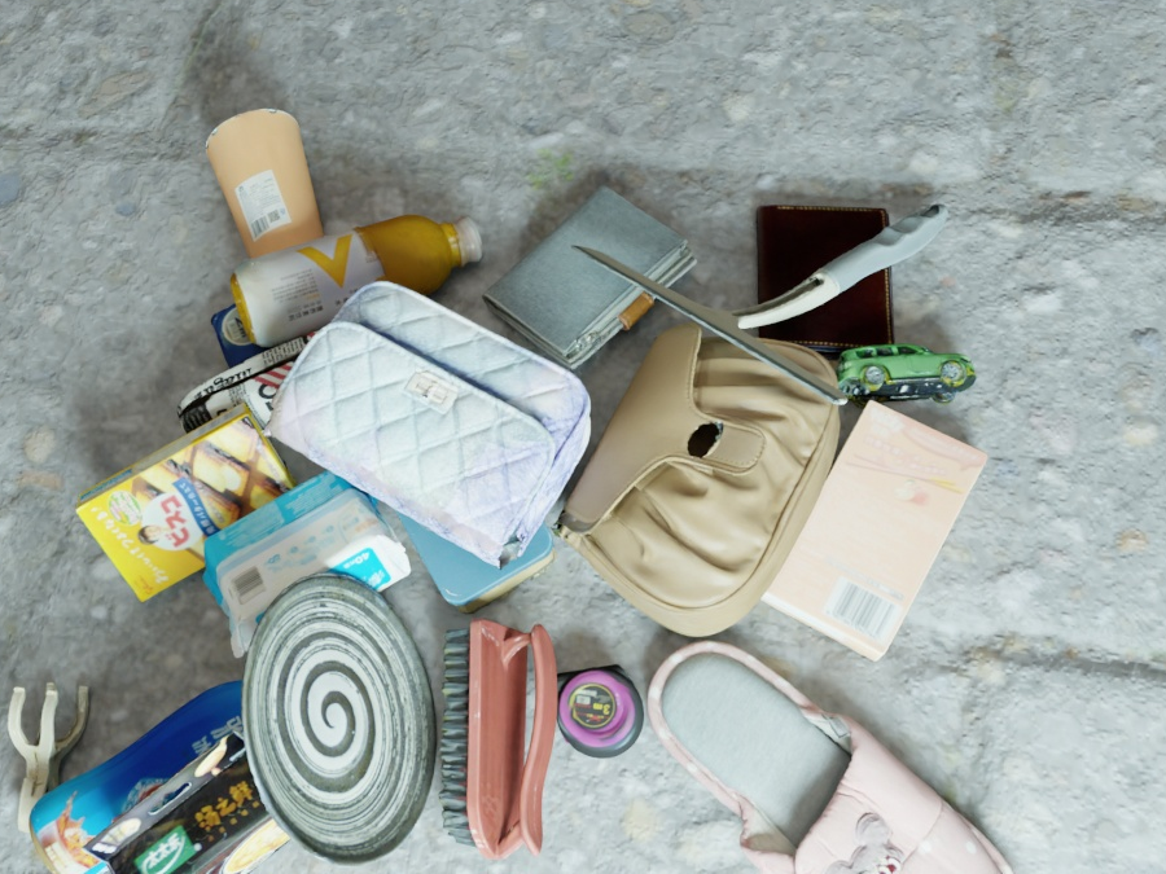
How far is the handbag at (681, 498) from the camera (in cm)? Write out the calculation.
Edges: (766, 364), (634, 607)
Physical span ≈ 18.4 cm
Span in pixels = √((766 - 634)² + (607 - 364)²) = 277 px
Focal length ≈ 1190 px
Distance from the camera = focal length · physical span / span in pixels = 1190 · 18.4 / 277 = 79.0 cm
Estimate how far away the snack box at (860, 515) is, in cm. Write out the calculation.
Edges: (929, 426), (821, 633)
Physical span ≈ 15.6 cm
Span in pixels = √((929 - 821)² + (633 - 426)²) = 233 px
Distance from the camera = focal length · physical span / span in pixels = 1190 · 15.6 / 233 = 79.7 cm
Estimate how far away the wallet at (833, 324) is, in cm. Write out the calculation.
Edges: (830, 206), (830, 359)
Physical span ≈ 11.2 cm
Span in pixels = 359 - 206 = 153 px
Distance from the camera = focal length · physical span / span in pixels = 1190 · 11.2 / 153 = 87.1 cm
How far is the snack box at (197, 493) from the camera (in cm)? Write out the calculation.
Edges: (104, 552), (278, 453)
Physical span ≈ 14.4 cm
Span in pixels = √((278 - 104)² + (552 - 453)²) = 200 px
Distance from the camera = focal length · physical span / span in pixels = 1190 · 14.4 / 200 = 85.7 cm
